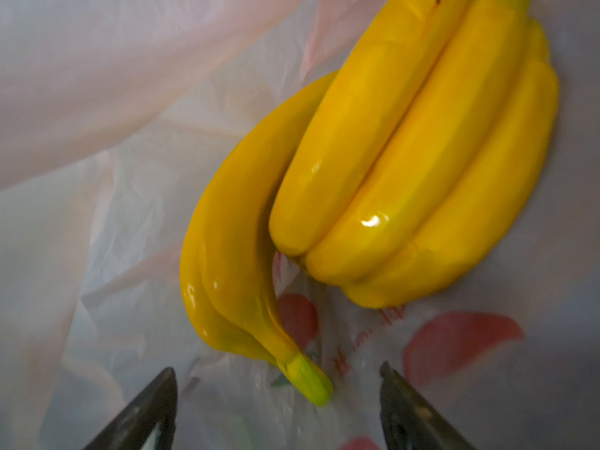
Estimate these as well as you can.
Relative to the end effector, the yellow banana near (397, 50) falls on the right.
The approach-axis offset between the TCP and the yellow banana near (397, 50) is 4.8 centimeters.
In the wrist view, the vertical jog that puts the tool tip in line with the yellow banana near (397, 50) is 10.1 centimeters up.
